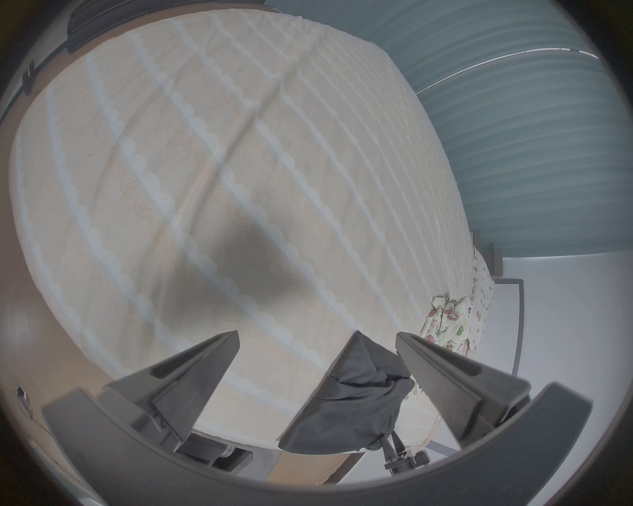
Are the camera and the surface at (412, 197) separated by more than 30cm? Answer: yep
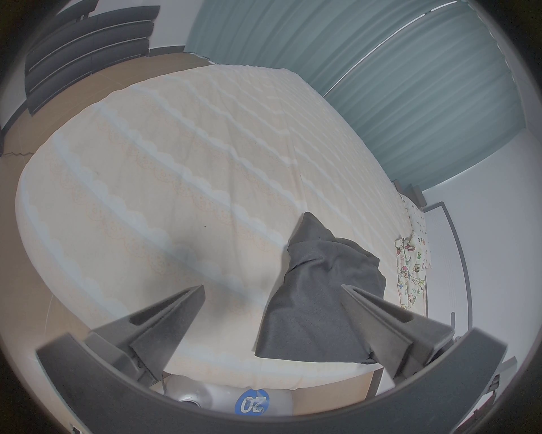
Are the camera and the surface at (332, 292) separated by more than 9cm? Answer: yep
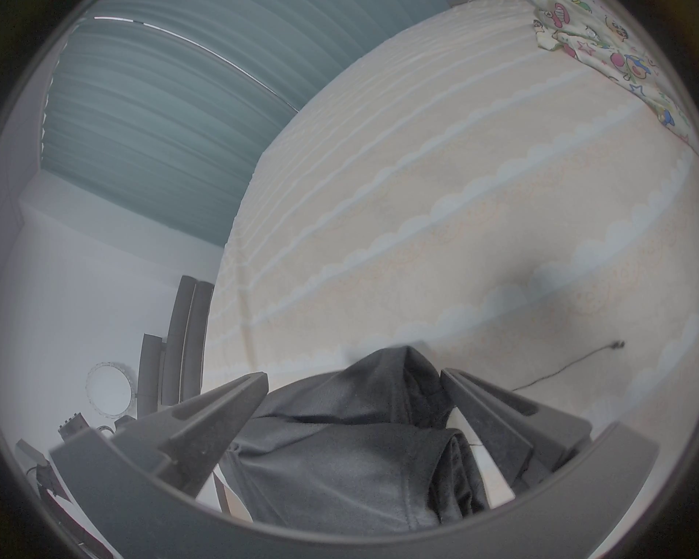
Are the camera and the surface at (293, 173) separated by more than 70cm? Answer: nope
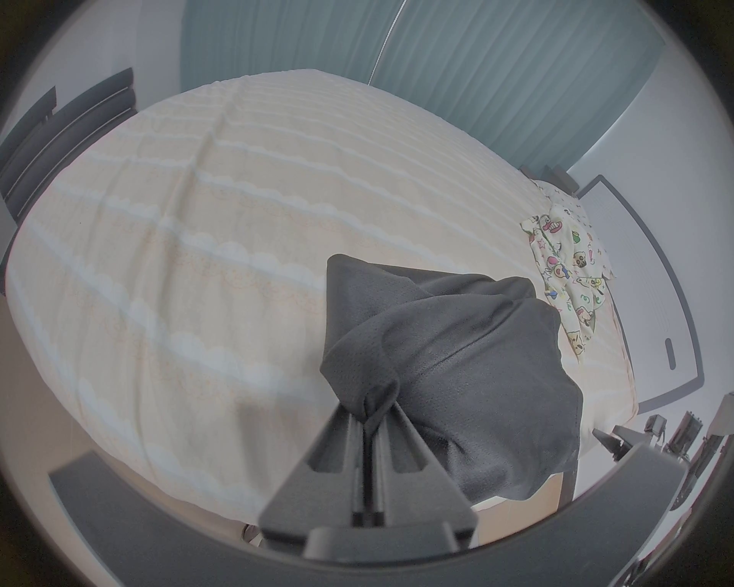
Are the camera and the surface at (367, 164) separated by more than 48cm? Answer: nope
